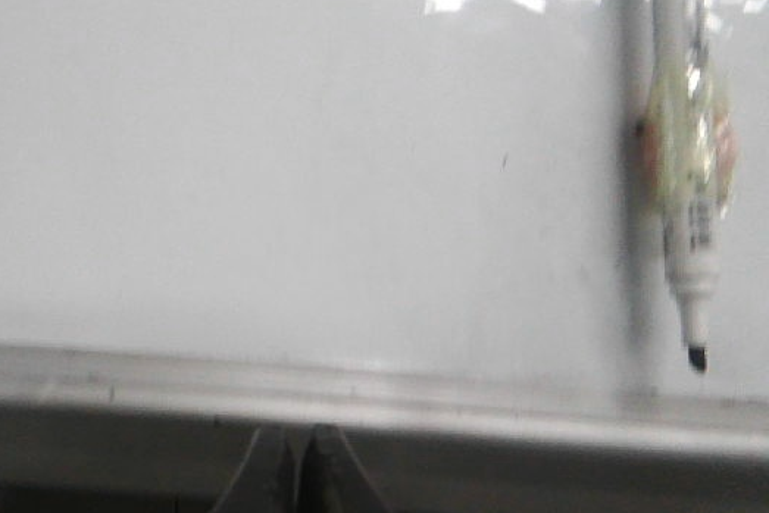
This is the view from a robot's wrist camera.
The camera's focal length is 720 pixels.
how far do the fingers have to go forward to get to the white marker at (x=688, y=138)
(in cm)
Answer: 12.7 centimetres
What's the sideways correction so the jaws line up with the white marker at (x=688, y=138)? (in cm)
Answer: Right by 12.3 centimetres
